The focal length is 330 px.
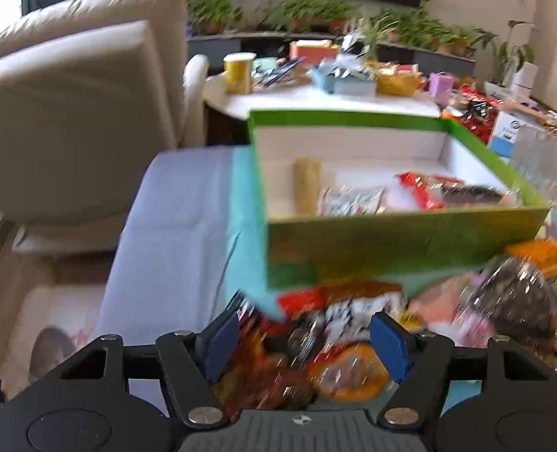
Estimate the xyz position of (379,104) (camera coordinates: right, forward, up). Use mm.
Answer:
(286, 893, 355)

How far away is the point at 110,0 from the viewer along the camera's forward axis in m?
0.41

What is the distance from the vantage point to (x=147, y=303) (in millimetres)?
237

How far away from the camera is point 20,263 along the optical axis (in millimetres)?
915

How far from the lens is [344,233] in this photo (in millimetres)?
223

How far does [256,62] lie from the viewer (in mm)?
1031

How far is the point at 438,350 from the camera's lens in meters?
0.08

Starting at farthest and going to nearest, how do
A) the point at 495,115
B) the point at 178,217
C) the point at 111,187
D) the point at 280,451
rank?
the point at 495,115, the point at 111,187, the point at 178,217, the point at 280,451

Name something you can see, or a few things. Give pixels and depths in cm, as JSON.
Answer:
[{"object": "red pack", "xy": [425, 189], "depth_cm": 31.9}, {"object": "green box", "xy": [392, 249], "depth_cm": 24.2}, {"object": "beige stick pack", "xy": [307, 182], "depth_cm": 34.3}, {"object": "white pack", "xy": [352, 202], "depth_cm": 29.7}, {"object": "beige sofa", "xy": [57, 120], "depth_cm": 45.5}, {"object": "round white table", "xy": [325, 97], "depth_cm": 89.4}]

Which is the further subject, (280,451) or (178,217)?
(178,217)

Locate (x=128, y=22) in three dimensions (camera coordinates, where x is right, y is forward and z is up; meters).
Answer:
(-0.246, 0.431, 0.330)

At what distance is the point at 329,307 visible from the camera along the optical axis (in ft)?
0.71

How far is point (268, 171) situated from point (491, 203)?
243 millimetres

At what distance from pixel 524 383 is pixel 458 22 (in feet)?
10.23

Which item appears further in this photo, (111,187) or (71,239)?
(71,239)

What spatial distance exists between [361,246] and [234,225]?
12.7cm

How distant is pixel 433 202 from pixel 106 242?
77.9 centimetres

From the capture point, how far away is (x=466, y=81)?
2254 millimetres
